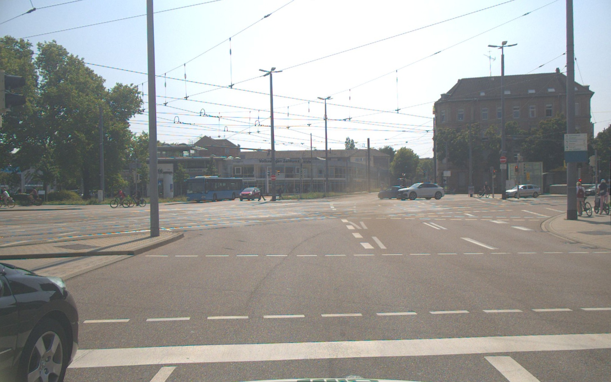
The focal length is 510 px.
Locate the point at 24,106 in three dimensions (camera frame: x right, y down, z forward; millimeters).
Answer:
(-4506, -1225, 8093)

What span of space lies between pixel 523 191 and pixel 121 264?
54071mm

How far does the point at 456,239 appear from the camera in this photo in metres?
15.9

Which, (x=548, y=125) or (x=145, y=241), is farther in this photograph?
(x=548, y=125)

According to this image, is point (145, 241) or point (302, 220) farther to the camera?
point (302, 220)

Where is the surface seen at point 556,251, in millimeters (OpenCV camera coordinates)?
(6237, 1531, 13041)

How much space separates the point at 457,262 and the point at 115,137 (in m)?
69.3

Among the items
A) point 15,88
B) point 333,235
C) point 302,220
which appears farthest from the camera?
point 302,220

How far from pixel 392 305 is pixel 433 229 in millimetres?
13081

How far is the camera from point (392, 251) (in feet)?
42.4

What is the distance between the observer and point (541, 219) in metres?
23.7

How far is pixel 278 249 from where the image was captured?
43.6ft

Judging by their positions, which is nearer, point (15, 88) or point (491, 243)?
point (15, 88)

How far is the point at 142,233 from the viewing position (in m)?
17.6

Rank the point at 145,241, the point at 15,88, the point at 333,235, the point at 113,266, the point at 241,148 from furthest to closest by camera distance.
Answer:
1. the point at 241,148
2. the point at 333,235
3. the point at 145,241
4. the point at 113,266
5. the point at 15,88

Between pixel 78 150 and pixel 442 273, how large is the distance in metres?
63.6

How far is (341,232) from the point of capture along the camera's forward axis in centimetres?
1807

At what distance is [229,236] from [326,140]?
62.5 meters

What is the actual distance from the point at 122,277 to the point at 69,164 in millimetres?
62642

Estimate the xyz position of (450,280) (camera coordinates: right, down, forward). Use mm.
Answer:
(2374, 1496, 8719)

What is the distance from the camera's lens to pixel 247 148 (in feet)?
187

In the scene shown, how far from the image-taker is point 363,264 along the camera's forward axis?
10.7 meters

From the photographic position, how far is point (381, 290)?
313 inches
